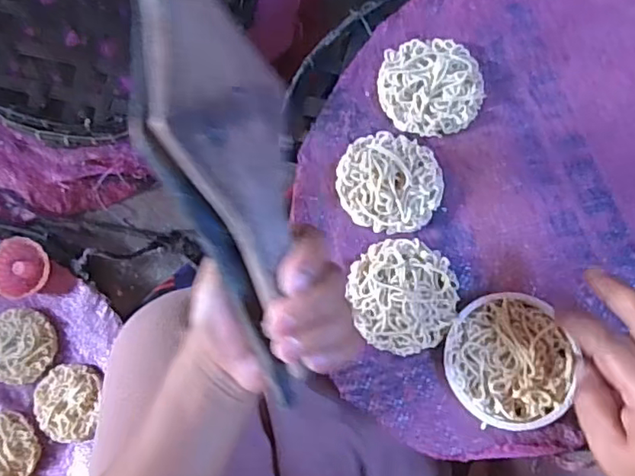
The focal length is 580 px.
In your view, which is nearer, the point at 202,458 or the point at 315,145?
the point at 202,458

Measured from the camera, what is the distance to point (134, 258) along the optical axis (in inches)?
24.34

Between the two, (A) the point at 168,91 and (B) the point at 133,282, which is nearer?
(A) the point at 168,91

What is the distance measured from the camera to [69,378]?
1.870 ft

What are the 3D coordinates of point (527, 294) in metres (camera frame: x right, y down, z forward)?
(0.142, 0.039, 0.396)

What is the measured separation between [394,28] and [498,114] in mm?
104

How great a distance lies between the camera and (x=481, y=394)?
0.37m

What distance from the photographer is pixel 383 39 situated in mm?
452

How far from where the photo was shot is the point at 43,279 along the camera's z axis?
59.9 cm

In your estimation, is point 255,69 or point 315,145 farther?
point 315,145

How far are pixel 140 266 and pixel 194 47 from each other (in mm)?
406

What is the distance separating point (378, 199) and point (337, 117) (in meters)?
0.07

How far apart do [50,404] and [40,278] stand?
133 millimetres

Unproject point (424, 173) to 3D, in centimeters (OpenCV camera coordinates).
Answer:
(7.6, -4.6, 41.7)

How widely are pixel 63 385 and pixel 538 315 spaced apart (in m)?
0.45

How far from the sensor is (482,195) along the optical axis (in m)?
0.42

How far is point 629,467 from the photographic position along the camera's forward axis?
0.30m

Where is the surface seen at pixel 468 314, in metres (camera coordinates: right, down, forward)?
(0.102, 0.052, 0.392)

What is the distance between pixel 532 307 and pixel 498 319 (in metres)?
0.03

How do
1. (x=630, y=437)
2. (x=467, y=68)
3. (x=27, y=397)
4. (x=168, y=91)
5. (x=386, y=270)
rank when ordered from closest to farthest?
(x=168, y=91)
(x=630, y=437)
(x=386, y=270)
(x=467, y=68)
(x=27, y=397)

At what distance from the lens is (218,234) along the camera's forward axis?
293 mm

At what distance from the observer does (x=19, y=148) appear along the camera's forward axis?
2.019 ft

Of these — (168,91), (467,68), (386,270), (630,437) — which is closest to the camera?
(168,91)
